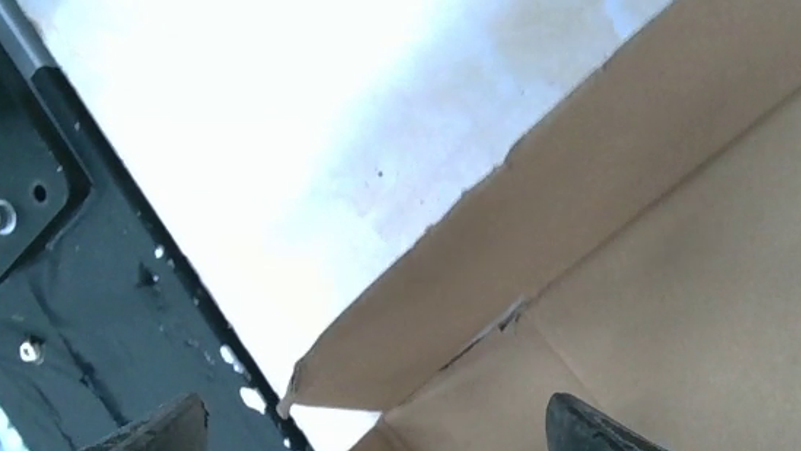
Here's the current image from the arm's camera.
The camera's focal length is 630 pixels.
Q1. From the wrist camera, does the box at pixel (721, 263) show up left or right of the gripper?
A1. right

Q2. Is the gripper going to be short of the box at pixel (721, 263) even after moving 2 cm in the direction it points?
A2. yep

